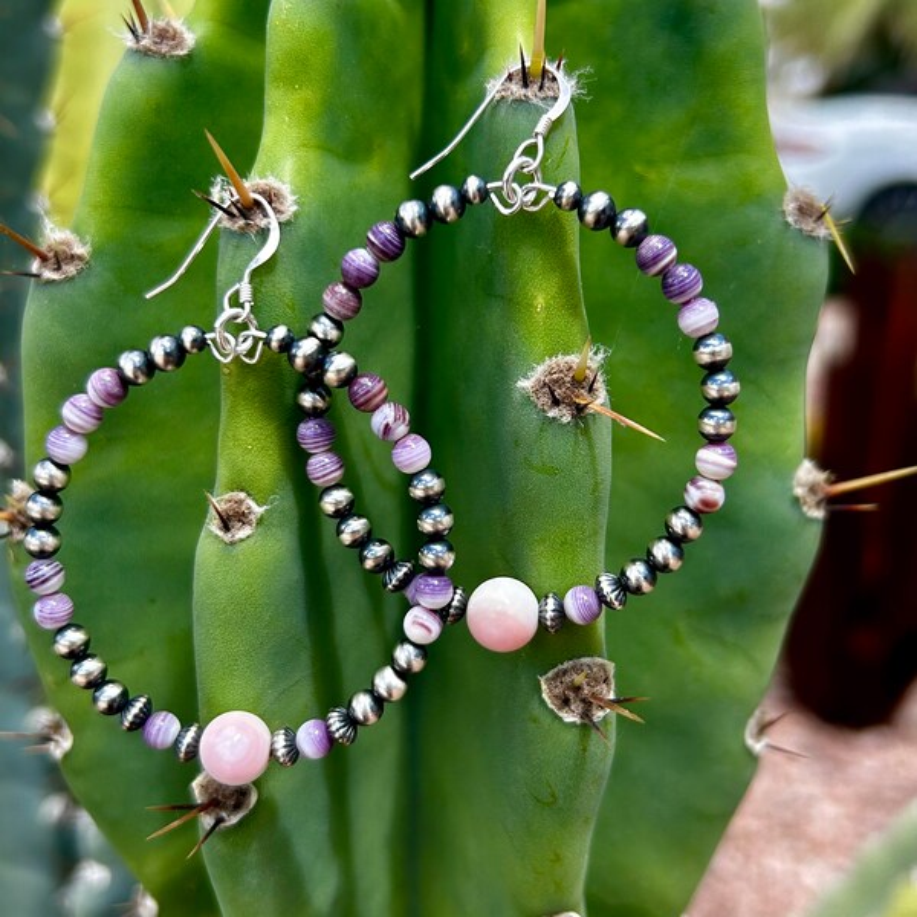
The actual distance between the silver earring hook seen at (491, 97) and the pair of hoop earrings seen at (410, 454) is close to 2 inches.
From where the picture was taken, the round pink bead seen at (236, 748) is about 8 inches away.
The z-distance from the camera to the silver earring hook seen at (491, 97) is 8 inches.
